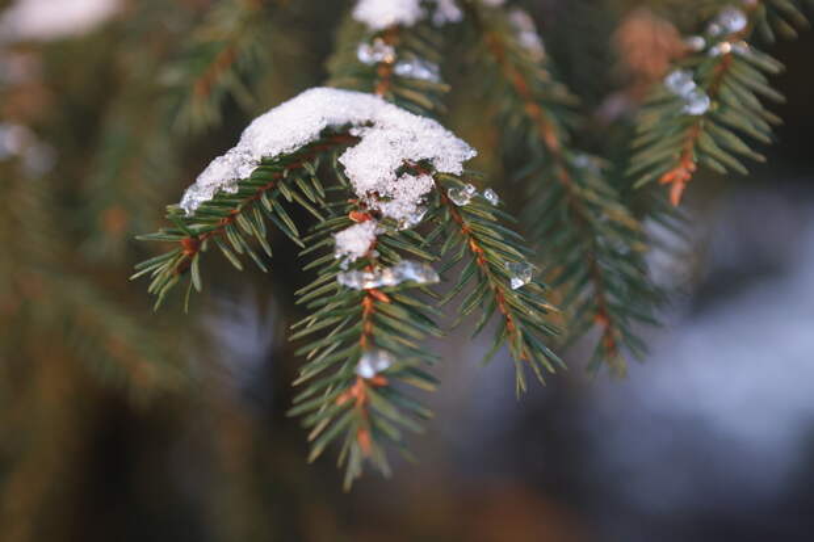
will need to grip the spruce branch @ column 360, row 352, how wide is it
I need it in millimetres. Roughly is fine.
~36 mm.

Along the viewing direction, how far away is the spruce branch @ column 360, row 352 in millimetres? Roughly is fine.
~217 mm.

